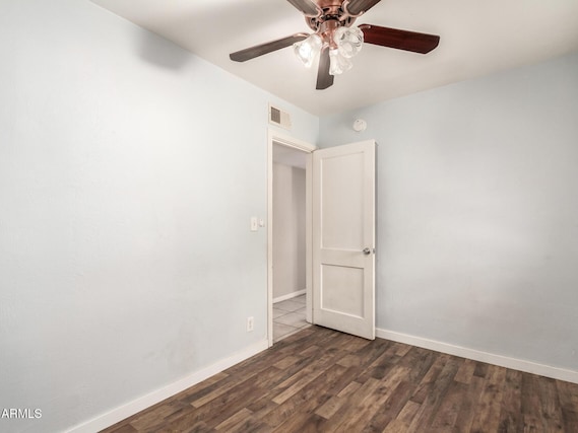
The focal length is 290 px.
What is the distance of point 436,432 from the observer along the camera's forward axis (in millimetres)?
1641

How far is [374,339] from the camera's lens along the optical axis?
2957 millimetres

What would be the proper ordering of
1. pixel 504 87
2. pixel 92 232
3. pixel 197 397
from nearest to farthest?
pixel 92 232 < pixel 197 397 < pixel 504 87

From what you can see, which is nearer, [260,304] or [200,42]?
[200,42]

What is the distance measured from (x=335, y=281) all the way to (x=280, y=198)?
1999 millimetres

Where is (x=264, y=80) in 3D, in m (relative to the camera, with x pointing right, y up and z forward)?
(-0.21, 1.22, 2.61)

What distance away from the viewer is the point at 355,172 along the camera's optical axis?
3.06 m

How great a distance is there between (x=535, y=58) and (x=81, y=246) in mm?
3379

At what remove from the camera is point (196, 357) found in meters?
2.18

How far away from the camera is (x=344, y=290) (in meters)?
3.13

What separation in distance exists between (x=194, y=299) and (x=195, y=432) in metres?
0.81

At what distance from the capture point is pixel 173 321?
204cm

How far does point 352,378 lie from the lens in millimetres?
2211

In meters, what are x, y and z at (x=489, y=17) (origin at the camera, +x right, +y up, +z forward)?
(1.22, 1.21, 1.75)

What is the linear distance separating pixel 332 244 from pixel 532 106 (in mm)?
2102

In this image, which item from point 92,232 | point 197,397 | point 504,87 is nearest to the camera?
point 92,232

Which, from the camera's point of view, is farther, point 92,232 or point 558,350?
point 558,350

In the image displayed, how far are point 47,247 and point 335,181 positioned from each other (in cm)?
249

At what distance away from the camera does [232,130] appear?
8.17ft

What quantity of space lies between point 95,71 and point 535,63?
10.3 ft

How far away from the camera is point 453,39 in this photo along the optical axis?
6.43ft

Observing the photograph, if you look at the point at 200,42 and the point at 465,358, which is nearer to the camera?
the point at 200,42

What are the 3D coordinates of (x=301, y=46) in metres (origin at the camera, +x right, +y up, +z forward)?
(0.06, 0.86, 1.47)
